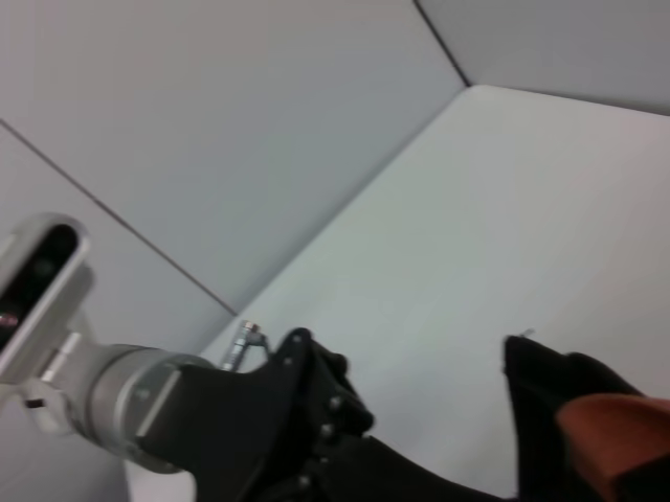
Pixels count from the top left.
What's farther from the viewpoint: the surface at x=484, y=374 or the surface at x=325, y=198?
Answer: the surface at x=325, y=198
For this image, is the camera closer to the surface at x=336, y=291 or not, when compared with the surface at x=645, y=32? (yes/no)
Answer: no
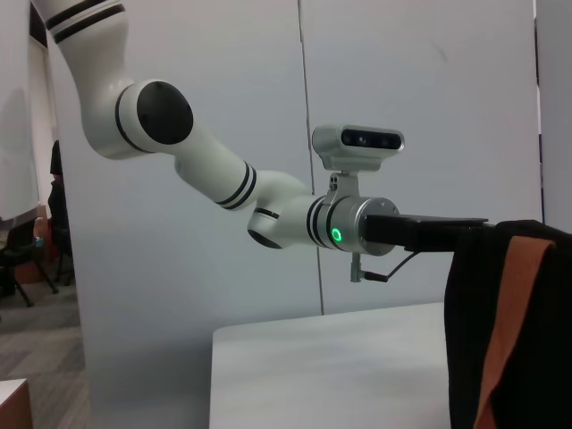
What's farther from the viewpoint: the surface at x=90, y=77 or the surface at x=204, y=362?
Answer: the surface at x=204, y=362
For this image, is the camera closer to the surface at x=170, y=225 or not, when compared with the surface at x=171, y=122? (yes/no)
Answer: no
